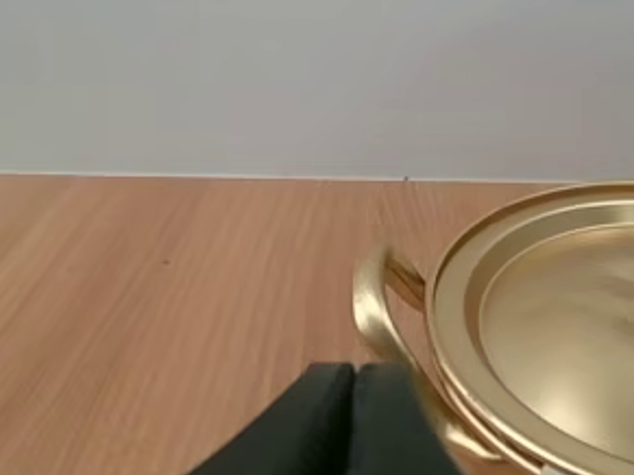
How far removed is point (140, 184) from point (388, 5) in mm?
181

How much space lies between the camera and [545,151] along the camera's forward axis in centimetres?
48.7

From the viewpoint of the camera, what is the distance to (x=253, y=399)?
34.9 cm

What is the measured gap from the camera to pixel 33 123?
1.713ft

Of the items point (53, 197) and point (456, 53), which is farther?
point (53, 197)

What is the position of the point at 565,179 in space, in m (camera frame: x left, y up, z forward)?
(-0.149, 0.035, 0.494)

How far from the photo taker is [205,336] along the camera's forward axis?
1.267 ft

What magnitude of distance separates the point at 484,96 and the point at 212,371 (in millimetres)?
221

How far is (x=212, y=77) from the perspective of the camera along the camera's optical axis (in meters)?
0.491

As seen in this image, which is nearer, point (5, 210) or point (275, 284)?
point (275, 284)

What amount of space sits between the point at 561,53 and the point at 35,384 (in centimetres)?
30.7

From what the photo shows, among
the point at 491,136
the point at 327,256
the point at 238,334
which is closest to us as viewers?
the point at 238,334

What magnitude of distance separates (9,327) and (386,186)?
0.698 ft

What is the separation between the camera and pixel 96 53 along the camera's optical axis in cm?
49.2

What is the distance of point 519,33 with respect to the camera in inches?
17.77

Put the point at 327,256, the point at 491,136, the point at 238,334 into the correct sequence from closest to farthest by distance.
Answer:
the point at 238,334 → the point at 327,256 → the point at 491,136

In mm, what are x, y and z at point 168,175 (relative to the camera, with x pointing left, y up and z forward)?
(87, 38, 528)

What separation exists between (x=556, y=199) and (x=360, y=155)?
19.4 centimetres

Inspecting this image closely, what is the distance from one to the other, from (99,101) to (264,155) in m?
0.099

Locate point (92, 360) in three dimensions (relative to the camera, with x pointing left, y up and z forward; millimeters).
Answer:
(92, -51, 378)

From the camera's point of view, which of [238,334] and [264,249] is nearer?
[238,334]

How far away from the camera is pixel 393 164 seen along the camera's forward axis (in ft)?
1.659

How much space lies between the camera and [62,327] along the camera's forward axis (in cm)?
40.0
